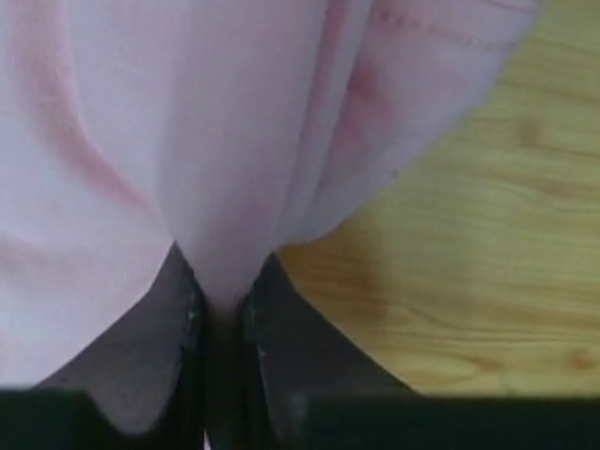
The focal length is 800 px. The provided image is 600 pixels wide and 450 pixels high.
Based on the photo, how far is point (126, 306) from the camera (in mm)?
191

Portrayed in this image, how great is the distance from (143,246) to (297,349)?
0.325 feet

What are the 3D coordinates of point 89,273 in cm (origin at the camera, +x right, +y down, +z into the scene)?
(-5.0, 1.1, 18.9)

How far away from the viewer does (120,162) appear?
0.563 ft

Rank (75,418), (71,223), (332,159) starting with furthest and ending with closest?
(71,223)
(332,159)
(75,418)

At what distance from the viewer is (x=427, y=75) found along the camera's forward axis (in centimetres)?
15.2

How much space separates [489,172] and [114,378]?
0.155 m

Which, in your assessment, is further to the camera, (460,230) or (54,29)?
(460,230)

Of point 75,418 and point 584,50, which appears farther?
point 584,50

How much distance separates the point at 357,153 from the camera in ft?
0.501

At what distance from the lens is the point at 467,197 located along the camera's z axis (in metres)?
0.219

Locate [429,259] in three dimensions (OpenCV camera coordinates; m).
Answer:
(0.036, 0.009, 0.230)

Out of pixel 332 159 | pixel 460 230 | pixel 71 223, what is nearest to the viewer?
pixel 332 159

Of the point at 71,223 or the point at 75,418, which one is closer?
the point at 75,418

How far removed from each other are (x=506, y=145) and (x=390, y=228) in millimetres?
38

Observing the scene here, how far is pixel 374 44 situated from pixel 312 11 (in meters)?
0.021

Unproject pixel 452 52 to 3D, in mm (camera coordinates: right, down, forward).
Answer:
(29, -33, 152)

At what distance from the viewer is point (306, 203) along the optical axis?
5.93 inches

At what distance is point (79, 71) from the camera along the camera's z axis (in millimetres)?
163

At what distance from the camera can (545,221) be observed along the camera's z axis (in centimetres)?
22.7

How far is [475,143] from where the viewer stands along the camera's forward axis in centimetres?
21.1

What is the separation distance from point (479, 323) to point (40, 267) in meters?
0.129

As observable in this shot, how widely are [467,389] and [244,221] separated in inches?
5.78
